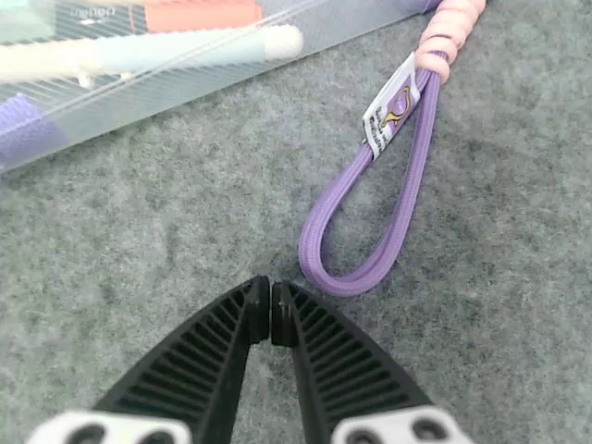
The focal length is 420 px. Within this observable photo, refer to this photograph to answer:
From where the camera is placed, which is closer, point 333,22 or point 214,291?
point 214,291

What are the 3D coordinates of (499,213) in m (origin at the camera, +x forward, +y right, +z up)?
(0.158, 0.074, 0.004)

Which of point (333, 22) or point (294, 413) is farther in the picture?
point (333, 22)

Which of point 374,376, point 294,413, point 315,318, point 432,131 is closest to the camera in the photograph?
point 374,376

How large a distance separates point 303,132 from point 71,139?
0.274 feet

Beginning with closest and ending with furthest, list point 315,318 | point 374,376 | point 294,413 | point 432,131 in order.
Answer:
point 374,376, point 315,318, point 294,413, point 432,131

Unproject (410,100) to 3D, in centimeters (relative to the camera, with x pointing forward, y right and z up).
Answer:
(16.4, 4.1, 4.8)

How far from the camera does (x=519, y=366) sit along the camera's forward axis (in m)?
0.146

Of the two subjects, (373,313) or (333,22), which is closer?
(373,313)

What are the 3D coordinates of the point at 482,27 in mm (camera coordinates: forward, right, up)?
(177, 75, 82)

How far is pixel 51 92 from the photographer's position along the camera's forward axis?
0.152 m

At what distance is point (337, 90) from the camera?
6.45 inches

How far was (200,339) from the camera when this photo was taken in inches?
3.95

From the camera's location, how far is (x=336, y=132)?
160 mm

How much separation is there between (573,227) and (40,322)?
0.192 m

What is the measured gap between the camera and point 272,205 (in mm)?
151

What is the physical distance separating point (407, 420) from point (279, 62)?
0.445 ft

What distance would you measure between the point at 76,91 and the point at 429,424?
0.156m

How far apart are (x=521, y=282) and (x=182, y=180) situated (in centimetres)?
12.8

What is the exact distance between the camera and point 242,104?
6.25 inches

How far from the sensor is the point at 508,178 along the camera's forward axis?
6.37 inches

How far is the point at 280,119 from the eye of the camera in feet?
0.521

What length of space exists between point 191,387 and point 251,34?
5.13 inches
